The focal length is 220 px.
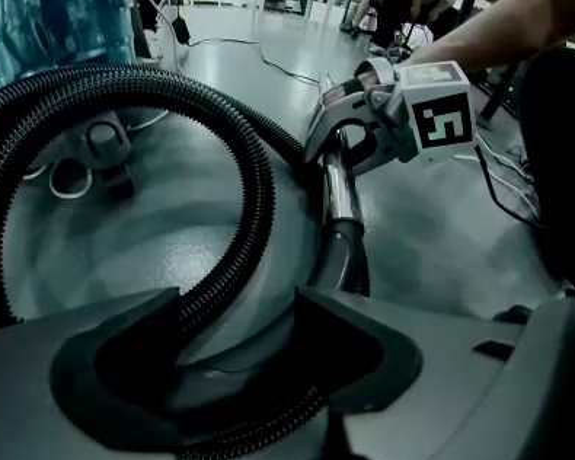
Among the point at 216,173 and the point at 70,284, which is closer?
the point at 70,284

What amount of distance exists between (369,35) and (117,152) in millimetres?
2445

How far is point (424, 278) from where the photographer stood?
32.2cm

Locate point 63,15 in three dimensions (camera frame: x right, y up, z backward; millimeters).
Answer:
(-227, 218, -81)

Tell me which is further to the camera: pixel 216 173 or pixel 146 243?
pixel 216 173

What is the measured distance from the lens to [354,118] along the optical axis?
0.738 feet

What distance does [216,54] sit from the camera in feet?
2.129

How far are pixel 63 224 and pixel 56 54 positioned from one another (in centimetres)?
21.8

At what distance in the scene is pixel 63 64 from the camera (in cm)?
11.8

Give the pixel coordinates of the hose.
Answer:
(249, 194)

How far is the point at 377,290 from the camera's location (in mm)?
291

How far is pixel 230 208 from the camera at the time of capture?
0.293 m

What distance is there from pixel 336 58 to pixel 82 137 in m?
1.245

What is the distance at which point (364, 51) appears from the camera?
1.349 m

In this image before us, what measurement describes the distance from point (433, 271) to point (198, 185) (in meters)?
0.380

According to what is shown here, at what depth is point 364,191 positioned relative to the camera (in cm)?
39.0

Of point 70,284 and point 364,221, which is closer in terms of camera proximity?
point 70,284

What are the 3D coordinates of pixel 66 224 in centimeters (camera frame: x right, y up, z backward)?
(-28.2, -0.9, -20.0)
